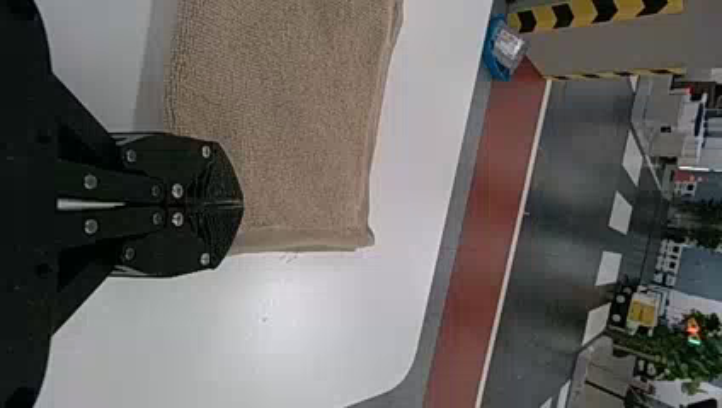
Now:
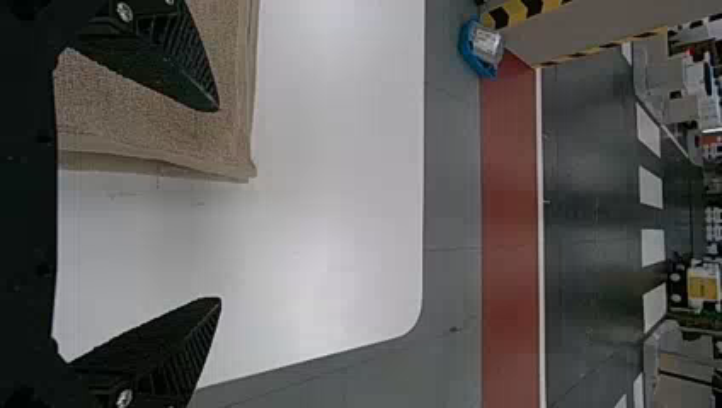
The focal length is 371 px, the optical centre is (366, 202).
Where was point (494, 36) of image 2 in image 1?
[517, 40]
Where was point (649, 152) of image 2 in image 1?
[628, 179]
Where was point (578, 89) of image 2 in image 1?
[581, 106]
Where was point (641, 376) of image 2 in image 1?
[568, 383]
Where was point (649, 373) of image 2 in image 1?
[577, 381]
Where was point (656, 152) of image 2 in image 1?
[634, 179]
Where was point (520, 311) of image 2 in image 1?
[478, 313]
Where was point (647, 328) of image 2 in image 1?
[585, 342]
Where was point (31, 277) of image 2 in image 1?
on the gripper
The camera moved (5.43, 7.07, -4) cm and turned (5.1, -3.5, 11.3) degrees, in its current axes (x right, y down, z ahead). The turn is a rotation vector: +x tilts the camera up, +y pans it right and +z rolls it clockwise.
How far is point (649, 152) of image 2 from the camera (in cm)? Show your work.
Same point in image 1: (628, 179)
Lens distortion: small
Without the rotation = (628, 179) rotated by (-5.1, 3.5, -11.3) degrees = (654, 156)
Shift in x = 654 - 649 = 5 px, too small to triangulate
Depth by eye: about 600.6 cm
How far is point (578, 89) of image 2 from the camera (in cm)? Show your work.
Same point in image 1: (581, 106)
Lens distortion: small
Without the rotation = (581, 106) rotated by (-5.1, 3.5, -11.3) degrees = (586, 95)
Shift in x = 586 - 578 = 8 px, too small to triangulate
Depth by eye: about 353.9 cm
